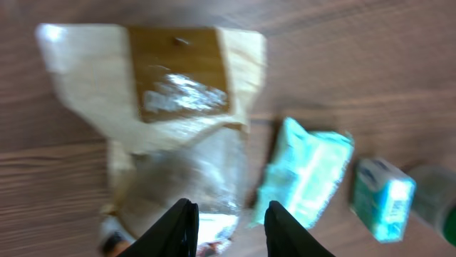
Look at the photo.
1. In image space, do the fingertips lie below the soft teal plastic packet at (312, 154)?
Yes
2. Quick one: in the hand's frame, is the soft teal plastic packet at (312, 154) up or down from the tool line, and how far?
4.1 cm down
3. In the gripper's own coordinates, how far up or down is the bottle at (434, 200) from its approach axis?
10.5 cm down
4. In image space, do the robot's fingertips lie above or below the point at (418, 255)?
Above
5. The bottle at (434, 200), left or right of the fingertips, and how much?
22.2 cm to the right
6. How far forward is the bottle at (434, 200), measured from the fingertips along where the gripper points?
Approx. 11.6 cm
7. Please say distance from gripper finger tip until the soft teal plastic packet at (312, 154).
Approx. 13.9 cm
